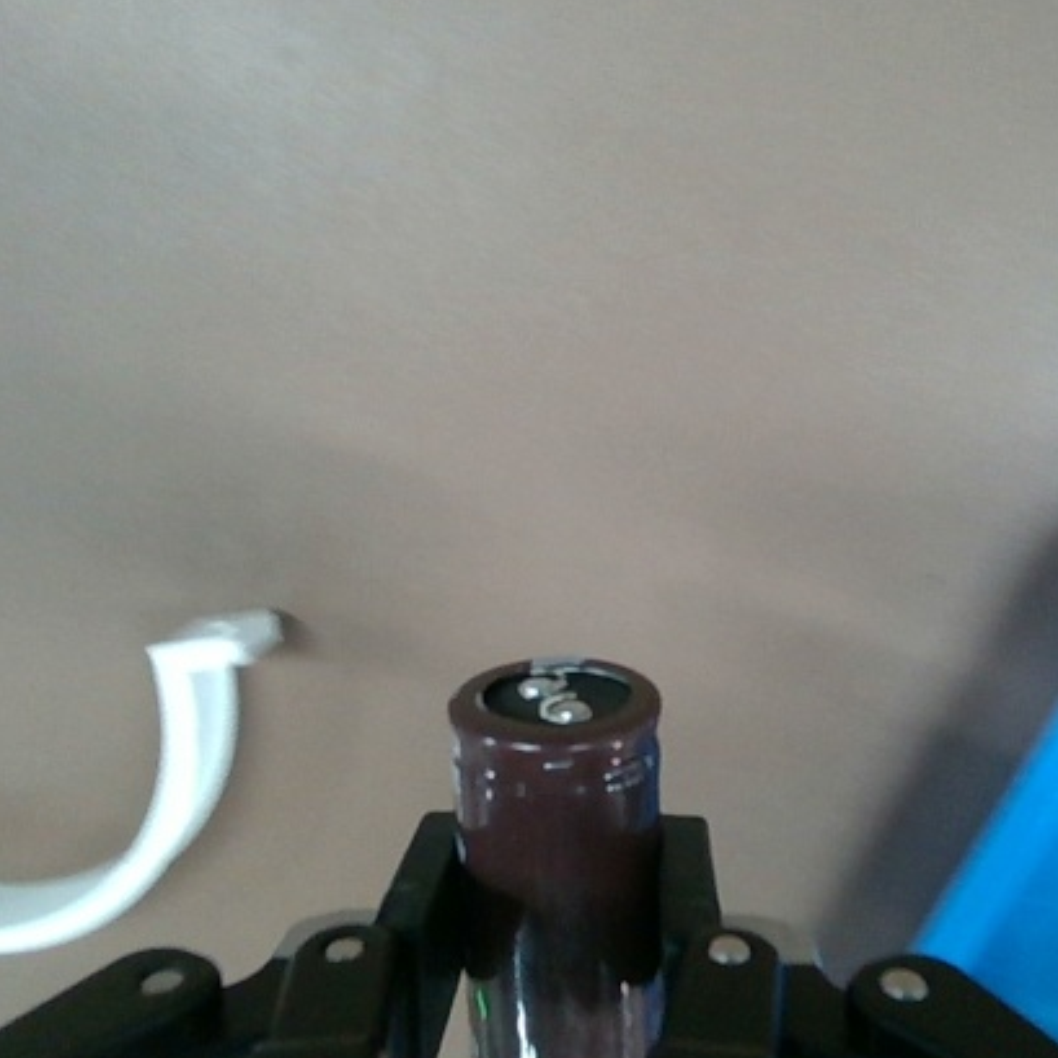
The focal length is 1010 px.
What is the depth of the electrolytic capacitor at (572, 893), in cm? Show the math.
Physical size ≈ 2.5 cm
Opposite edges: (474, 893), (658, 893)
Size in the image = 658 − 474 = 184 px
Distance from the camera = focal length × physical size / size in the image = 1010 × 2.5 / 184 = 13.7 cm
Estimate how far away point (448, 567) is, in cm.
28.9
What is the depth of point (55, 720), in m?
0.308
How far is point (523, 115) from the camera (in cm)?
26.0
